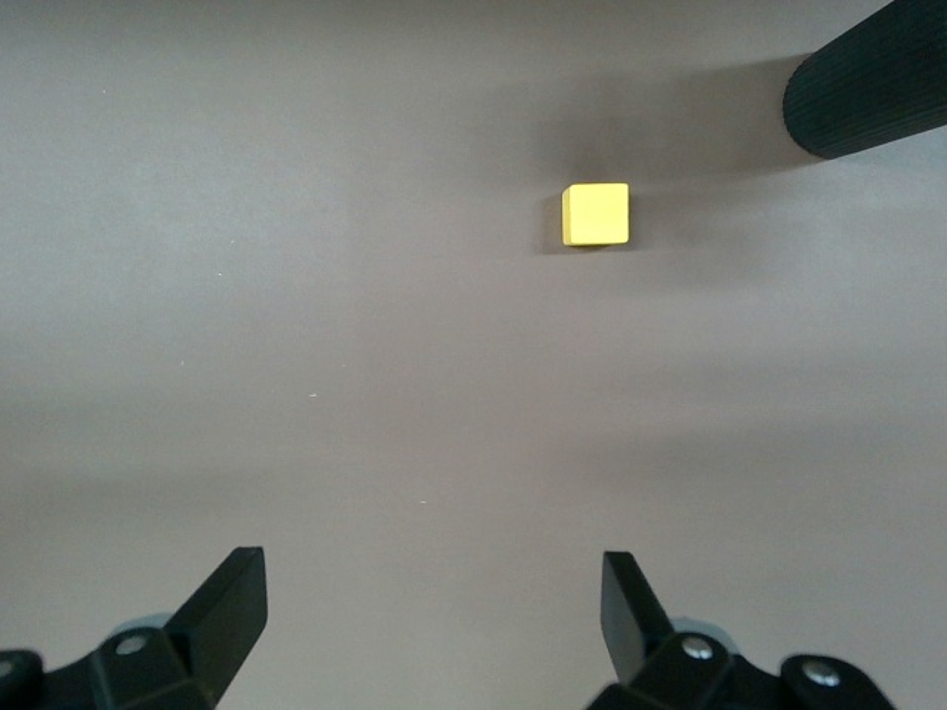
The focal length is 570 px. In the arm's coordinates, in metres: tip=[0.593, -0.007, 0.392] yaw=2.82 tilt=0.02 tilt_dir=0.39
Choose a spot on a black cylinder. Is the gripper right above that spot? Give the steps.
Black cylinder: at (875, 80)
Going straight down, the gripper lands at: (467, 367)
Offset right in the picture ≈ 0.288 m
Offset up in the picture ≈ 0.216 m
Picture right, in the arm's axes = (cos(yaw), sin(yaw)) = (cos(2.82), sin(2.82)) = (-0.949, 0.316)
Picture up, in the arm's axes = (-sin(yaw), cos(yaw)) = (-0.316, -0.949)
Move = offset right × picture right + offset up × picture up = 0.288 × (-0.949, 0.316) + 0.216 × (-0.316, -0.949) = (-0.342, -0.114) m
Target = tip + move = (0.593, -0.007) + (-0.342, -0.114) = (0.251, -0.121) m
Length of the move = √((-0.342)² + (-0.114)²) = 0.360 m
Lined up (within 0.02 m)? 0.360 ≥ 0.02, so no
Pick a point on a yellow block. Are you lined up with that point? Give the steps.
Yellow block: at (595, 212)
Going straight down, the gripper lands at: (467, 367)
Offset right in the picture ≈ 0.112 m
Offset up in the picture ≈ 0.138 m
Picture right, in the arm's axes = (cos(yaw), sin(yaw)) = (cos(2.82), sin(2.82)) = (-0.949, 0.316)
Picture up, in the arm's axes = (-sin(yaw), cos(yaw)) = (-0.316, -0.949)
Move = offset right × picture right + offset up × picture up = 0.112 × (-0.949, 0.316) + 0.138 × (-0.316, -0.949) = (-0.150, -0.096) m
Target = tip + move = (0.593, -0.007) + (-0.150, -0.096) = (0.443, -0.103) m
Length of the move = √((-0.150)² + (-0.096)²) = 0.178 m
Lined up (within 0.02 m)? 0.178 ≥ 0.02, so no
